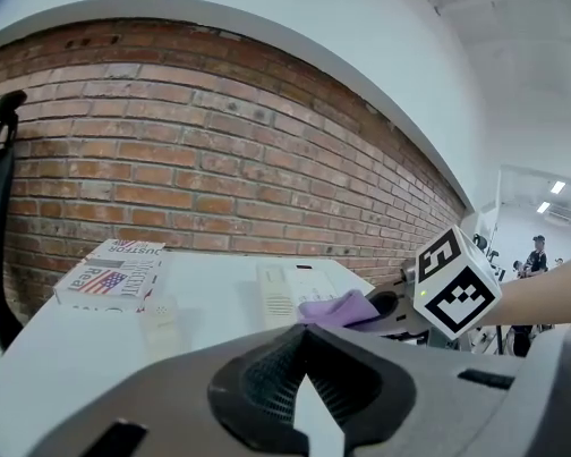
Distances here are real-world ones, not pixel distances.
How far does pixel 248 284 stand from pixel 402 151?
0.982m

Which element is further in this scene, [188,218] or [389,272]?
[389,272]

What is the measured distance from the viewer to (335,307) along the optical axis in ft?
0.677

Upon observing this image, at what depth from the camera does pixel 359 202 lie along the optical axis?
2.375ft

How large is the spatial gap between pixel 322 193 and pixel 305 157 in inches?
5.87

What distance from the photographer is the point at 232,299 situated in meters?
0.322

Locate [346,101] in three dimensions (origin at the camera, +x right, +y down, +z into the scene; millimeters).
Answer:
(228, -511, 577)

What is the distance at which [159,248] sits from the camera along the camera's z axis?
1.273 feet

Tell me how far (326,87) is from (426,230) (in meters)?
1.224

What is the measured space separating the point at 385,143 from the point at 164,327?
98.8 cm

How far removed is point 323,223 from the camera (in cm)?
67.0

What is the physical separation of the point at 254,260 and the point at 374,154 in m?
0.686

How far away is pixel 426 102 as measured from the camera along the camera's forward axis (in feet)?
1.887

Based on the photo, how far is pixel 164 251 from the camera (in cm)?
46.2

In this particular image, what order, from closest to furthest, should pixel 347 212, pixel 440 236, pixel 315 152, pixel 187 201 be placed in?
pixel 440 236
pixel 187 201
pixel 315 152
pixel 347 212

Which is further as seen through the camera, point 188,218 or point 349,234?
point 349,234

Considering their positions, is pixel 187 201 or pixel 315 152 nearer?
pixel 187 201

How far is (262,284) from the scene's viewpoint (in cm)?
30.3

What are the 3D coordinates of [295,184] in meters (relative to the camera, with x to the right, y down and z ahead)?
(0.032, -0.153, 0.585)

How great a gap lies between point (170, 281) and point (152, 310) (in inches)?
6.37

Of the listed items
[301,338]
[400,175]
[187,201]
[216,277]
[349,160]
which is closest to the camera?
[301,338]

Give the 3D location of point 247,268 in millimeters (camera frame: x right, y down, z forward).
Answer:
(-110, 112, 478)

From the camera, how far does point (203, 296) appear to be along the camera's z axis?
1.022ft
